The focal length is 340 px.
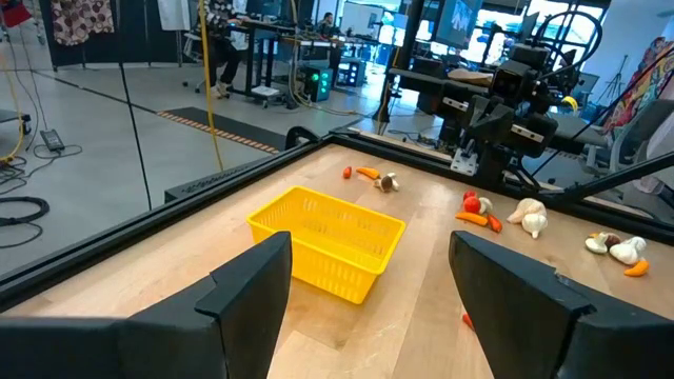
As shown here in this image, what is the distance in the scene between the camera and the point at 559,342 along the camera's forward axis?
6.1 cm

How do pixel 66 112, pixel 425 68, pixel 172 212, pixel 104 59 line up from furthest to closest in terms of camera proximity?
pixel 104 59 > pixel 66 112 > pixel 425 68 > pixel 172 212

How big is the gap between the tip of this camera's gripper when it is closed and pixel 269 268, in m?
0.04

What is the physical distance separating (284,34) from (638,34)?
12.813ft

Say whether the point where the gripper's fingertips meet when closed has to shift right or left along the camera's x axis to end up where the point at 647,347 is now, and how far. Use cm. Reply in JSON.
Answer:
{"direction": "right", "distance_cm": 3.2}

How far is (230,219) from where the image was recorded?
17.91 inches

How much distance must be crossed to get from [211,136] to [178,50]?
3014mm

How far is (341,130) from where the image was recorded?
862mm

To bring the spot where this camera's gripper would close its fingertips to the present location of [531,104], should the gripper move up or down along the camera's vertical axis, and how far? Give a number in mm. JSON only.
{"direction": "up", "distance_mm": 163}

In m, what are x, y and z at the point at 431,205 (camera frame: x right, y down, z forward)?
(0.161, 0.023, 0.601)

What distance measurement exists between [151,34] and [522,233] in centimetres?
566.6

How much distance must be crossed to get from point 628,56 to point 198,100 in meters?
4.85

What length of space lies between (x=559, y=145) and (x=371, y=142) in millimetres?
719

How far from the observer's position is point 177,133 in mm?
2952

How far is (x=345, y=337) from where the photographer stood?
0.31 m

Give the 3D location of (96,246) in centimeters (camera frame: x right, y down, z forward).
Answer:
(-24.4, 5.4, 33.9)

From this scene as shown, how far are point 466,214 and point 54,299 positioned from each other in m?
0.54

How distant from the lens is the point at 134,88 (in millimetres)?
3983

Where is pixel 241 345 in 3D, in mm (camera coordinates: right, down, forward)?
(-19, 30, 67)

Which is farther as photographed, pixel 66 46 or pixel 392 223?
pixel 66 46

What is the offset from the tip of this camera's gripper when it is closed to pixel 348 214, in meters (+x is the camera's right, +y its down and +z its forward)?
(0.000, 0.008, 0.316)

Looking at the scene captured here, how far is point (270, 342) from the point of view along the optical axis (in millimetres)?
85

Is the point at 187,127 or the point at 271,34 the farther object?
the point at 271,34

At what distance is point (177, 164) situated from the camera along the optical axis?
2.41m

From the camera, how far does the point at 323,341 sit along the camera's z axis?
0.30 meters

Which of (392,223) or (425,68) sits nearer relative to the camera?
(392,223)

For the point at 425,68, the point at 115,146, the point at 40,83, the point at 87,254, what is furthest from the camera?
the point at 40,83
